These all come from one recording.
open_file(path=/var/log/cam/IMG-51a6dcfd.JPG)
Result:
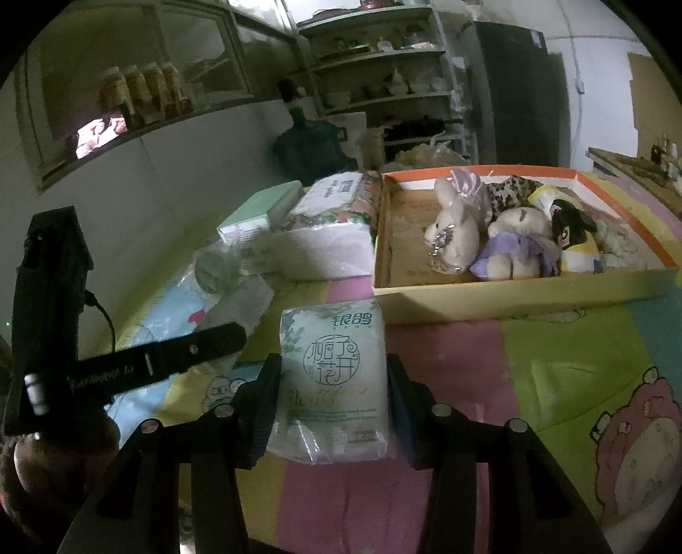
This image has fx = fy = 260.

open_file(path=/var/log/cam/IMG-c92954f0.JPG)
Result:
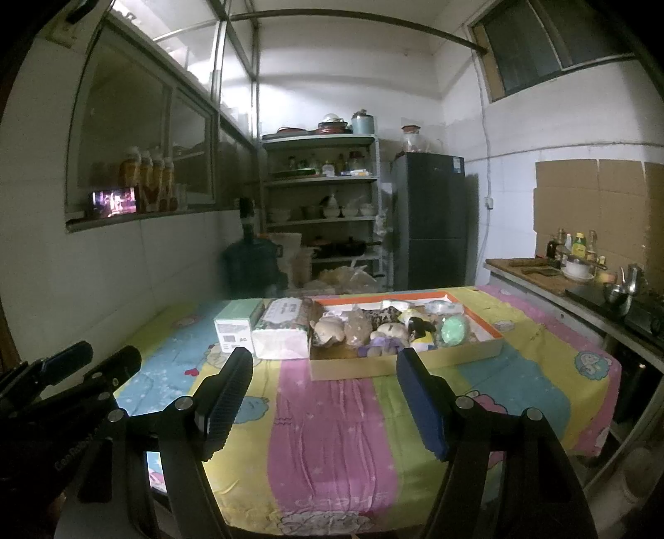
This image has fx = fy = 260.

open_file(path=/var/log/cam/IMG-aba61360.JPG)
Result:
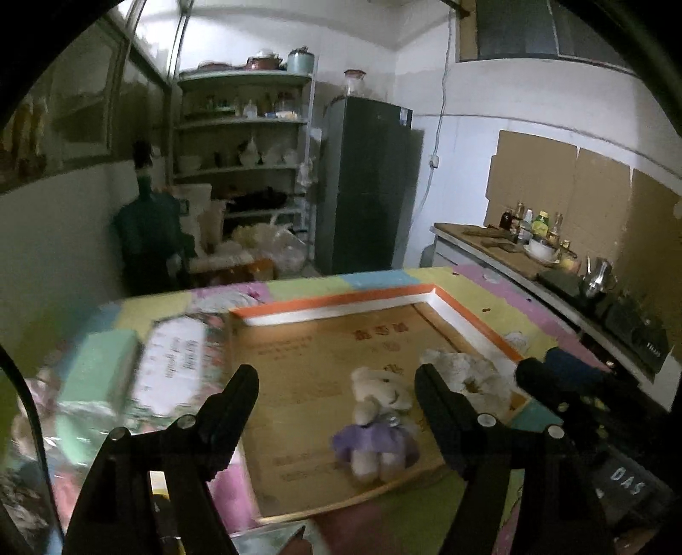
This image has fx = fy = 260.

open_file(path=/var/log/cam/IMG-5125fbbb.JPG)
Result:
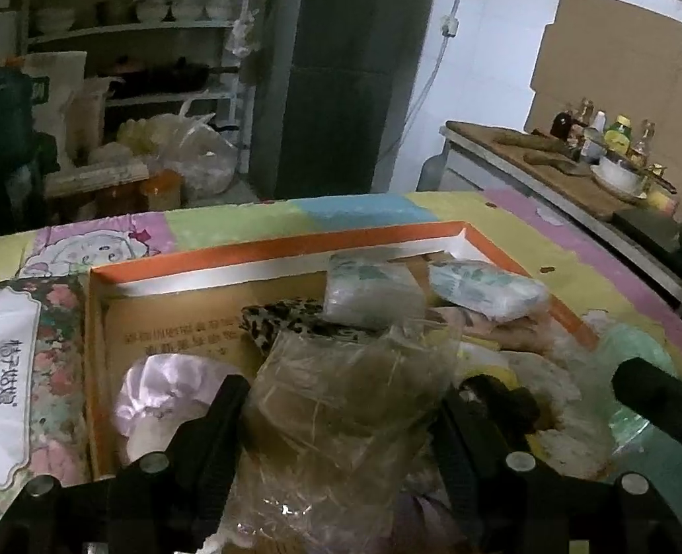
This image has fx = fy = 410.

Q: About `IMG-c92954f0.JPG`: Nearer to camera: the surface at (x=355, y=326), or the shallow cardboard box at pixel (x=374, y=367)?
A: the shallow cardboard box at pixel (x=374, y=367)
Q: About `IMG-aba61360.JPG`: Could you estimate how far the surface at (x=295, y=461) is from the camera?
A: 0.170 meters
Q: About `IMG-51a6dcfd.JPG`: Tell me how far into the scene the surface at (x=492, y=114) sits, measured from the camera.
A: 1.213 meters
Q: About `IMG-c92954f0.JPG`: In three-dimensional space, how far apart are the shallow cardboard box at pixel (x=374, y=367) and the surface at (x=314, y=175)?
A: 1.985 meters
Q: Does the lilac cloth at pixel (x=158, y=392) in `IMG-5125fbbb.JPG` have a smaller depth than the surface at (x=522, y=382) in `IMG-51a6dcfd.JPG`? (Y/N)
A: N
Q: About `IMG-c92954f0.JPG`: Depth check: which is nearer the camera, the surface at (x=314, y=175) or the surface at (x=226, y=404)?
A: the surface at (x=226, y=404)
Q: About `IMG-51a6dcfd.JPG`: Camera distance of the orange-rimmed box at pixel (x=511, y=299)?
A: 0.135 meters
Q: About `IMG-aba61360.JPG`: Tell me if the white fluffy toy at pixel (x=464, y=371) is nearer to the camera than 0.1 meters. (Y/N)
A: N
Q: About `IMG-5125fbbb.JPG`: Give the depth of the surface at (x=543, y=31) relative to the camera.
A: 1.265 meters
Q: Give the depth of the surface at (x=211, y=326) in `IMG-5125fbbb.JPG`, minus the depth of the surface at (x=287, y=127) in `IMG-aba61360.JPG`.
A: -1.509 meters
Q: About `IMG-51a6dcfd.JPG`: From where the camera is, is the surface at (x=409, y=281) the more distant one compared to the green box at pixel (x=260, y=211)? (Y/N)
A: N
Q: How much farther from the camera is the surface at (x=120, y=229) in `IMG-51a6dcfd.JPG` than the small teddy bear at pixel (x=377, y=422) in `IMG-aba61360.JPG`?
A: 0.171 meters
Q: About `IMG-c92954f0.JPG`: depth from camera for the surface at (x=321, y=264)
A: 2.227 meters
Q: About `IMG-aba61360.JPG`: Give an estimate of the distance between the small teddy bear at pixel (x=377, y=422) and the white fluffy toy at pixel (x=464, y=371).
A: 0.113 meters
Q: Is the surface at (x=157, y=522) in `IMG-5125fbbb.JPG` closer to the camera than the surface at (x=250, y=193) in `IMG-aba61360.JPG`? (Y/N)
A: Y
